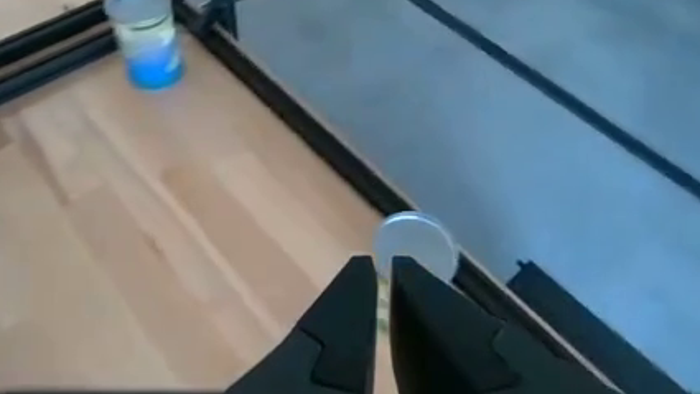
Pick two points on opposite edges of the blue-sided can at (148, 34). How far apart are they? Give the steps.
True size: about 5.9 cm
Edges: (118, 39), (175, 30)
Apparent size = sqrt((175 - 118)^2 + (39 - 30)^2) = 58 px
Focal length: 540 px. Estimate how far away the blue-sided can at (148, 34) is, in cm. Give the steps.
Depth = focal length * true size / apparent size = 540 * 5.9 / 58 = 54.9 cm
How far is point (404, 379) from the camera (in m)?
0.090
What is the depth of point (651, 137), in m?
1.706
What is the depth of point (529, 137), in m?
1.681
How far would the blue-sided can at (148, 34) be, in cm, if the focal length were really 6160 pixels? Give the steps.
Depth = focal length * true size / apparent size = 6160 * 5.9 / 58 = 626.6 cm
